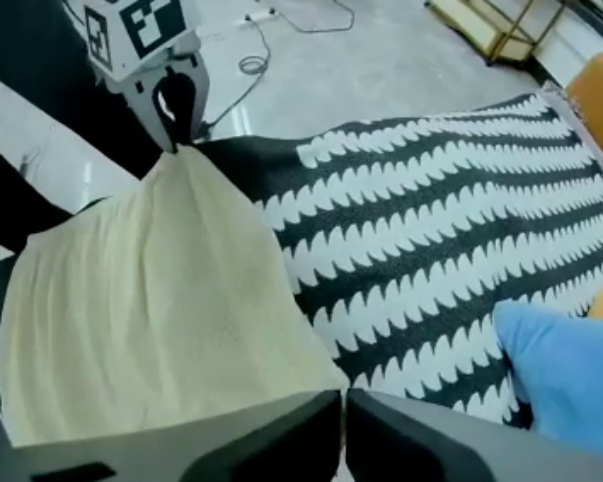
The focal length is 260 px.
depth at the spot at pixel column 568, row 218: 24.2 cm
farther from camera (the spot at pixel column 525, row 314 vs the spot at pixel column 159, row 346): the spot at pixel column 159, row 346
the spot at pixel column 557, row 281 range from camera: 20.8 cm
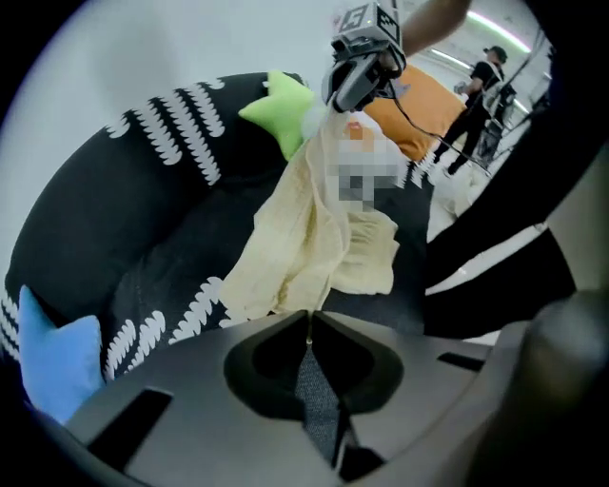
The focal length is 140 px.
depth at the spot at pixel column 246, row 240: 25.3 cm
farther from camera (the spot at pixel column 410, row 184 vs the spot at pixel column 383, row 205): the spot at pixel column 410, row 184
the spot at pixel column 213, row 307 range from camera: 18.1 cm
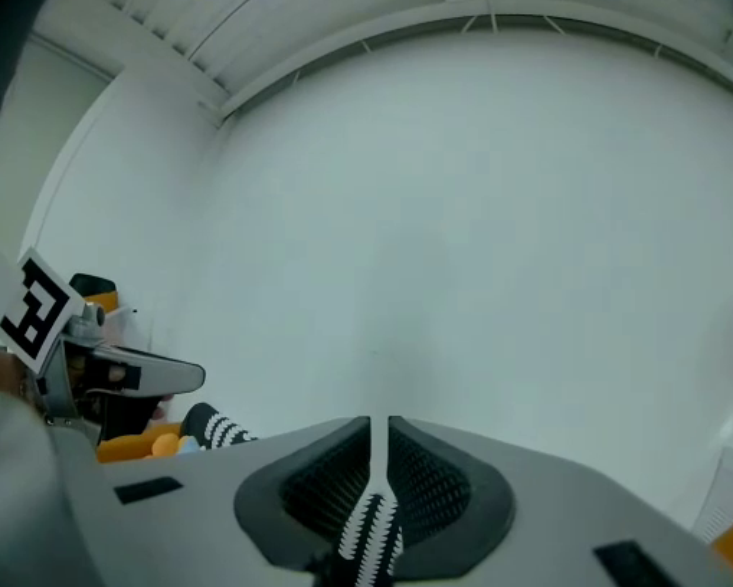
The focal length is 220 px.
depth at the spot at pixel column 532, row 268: 42.2 cm
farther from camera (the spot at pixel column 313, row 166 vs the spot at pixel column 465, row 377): the spot at pixel column 313, row 166
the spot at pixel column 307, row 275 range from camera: 69.5 cm
